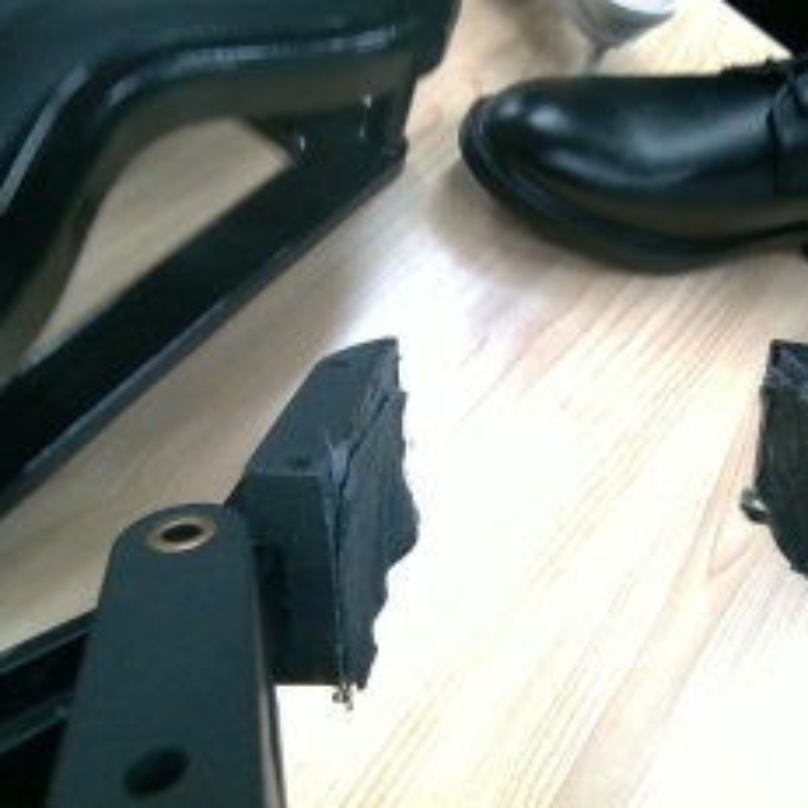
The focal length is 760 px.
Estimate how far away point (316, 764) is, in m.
0.22
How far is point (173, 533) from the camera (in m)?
0.07
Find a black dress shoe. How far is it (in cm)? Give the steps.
Pixel: (673, 169)
Edges: (695, 74), (718, 254)
Apparent size = √((718 − 695)² + (254 − 74)²) = 181 px
Actual size ≈ 8.1 cm
Distance from the camera = focal length × actual size / apparent size = 760 × 8.1 / 181 = 34.0 cm
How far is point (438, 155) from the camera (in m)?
0.35
